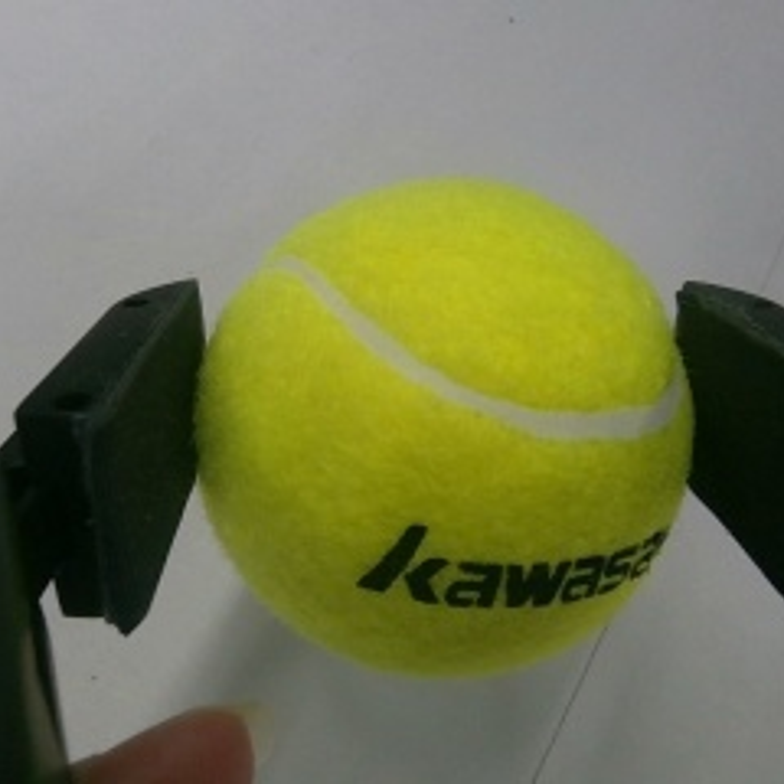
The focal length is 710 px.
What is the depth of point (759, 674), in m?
0.156
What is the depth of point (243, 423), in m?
0.075
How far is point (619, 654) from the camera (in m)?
0.154
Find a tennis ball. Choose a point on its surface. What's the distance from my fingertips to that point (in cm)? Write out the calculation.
Where the fingertips would meet: at (423, 361), depth ≈ 10.8 cm
Tennis ball: at (442, 429), depth ≈ 6.3 cm
Forward = object depth − fingertip depth = 6.3 − 10.8 = -4.5 cm
Right of the fingertips ≈ 0.0 cm
Down from the fingertips ≈ 0.8 cm
Total distance = √(forward² + right² + down²) = √((-4.5)² + 0.0² + 0.8²) = 4.6 cm
